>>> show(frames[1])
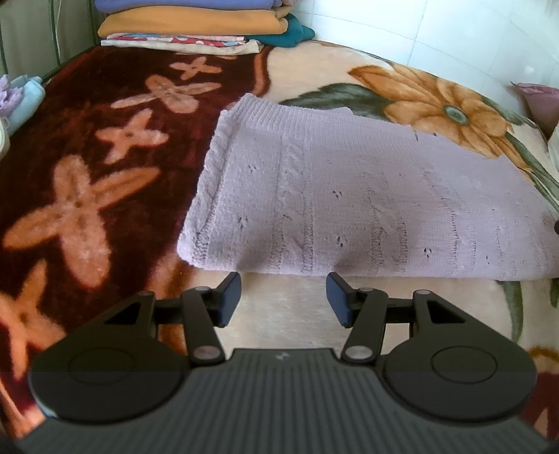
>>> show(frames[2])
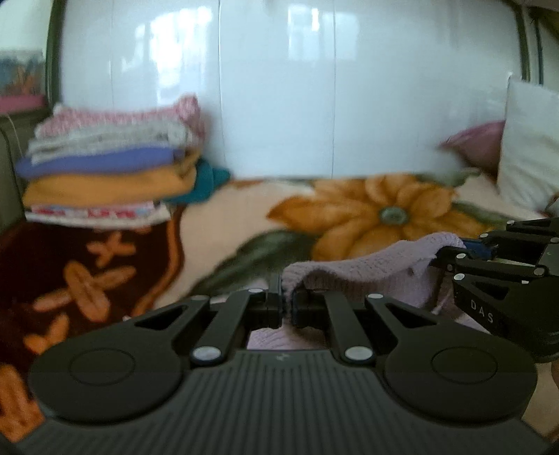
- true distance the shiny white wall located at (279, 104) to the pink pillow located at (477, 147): 665 mm
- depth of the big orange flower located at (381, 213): 527 mm
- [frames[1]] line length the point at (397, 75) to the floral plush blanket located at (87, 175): 627 mm
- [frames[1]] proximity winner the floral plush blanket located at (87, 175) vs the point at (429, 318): the point at (429, 318)
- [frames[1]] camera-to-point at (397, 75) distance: 505 mm
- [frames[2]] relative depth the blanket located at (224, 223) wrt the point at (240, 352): 426 mm
